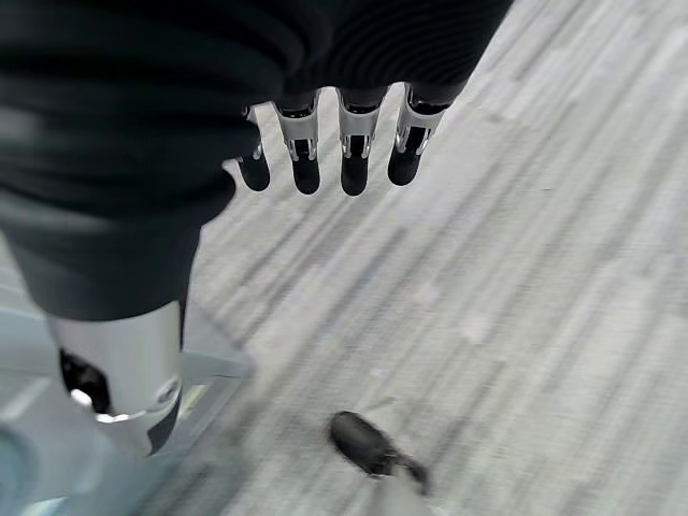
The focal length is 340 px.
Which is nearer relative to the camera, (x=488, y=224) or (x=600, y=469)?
(x=600, y=469)

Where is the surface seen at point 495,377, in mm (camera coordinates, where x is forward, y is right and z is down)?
(587, 287, 179)

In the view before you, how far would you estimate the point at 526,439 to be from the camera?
552 mm

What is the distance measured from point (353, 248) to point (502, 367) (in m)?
0.35

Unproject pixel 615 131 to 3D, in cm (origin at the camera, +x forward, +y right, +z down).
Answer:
(71.0, 60.1, -29.9)

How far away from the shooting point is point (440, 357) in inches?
23.90

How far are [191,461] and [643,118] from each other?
113.2cm

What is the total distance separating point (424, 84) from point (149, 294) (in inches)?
3.28

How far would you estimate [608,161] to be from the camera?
689 millimetres

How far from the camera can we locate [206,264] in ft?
2.41

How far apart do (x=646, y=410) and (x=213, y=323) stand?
767 mm

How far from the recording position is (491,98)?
0.78 m

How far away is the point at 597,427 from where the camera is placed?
1.789ft

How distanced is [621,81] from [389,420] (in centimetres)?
89.2

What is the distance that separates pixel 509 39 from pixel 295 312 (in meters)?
0.84

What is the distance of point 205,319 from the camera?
68.8cm

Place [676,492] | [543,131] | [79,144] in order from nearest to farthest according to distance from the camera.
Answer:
1. [79,144]
2. [676,492]
3. [543,131]

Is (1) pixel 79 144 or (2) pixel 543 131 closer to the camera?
(1) pixel 79 144

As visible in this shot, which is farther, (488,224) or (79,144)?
(488,224)

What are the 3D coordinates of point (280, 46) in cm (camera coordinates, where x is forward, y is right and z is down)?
(6.0, -0.9, -4.0)

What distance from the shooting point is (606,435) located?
0.54 m

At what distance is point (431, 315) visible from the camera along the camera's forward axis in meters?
0.63

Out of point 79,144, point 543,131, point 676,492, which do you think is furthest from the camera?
point 543,131
